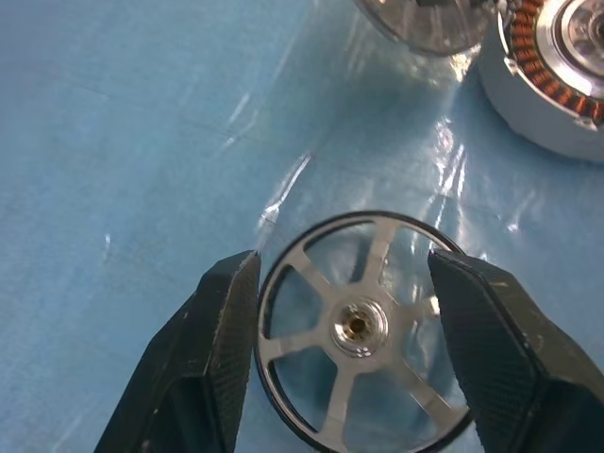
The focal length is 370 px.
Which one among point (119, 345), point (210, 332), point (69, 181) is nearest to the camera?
point (210, 332)

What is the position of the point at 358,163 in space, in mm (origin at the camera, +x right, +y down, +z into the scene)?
(24, -30, 166)

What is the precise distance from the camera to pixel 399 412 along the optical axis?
13.0cm

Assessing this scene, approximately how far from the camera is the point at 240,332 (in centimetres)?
8.0

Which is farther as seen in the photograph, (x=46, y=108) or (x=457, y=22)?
(x=46, y=108)

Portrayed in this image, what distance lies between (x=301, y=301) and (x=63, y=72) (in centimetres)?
18.1

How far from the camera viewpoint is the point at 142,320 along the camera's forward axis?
0.525 ft

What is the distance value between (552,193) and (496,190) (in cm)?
2.2

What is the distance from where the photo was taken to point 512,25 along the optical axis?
0.147 m

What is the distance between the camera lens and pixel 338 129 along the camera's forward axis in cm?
17.2

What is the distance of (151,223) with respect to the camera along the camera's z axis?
0.171m

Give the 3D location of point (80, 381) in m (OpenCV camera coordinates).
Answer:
(-0.097, 0.066, 0.157)

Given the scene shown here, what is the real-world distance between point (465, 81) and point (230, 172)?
0.118 m

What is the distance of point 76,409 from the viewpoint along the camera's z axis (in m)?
0.154

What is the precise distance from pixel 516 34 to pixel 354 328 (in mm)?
133

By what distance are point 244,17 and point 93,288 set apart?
156mm

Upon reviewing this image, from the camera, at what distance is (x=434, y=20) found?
134 millimetres

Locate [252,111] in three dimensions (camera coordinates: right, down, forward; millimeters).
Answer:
(-25, -58, 179)

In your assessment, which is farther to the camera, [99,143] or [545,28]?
[99,143]

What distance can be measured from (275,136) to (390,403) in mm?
123

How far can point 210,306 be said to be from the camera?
0.239ft

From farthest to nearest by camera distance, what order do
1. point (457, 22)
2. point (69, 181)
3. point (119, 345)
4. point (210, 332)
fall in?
point (69, 181)
point (119, 345)
point (457, 22)
point (210, 332)
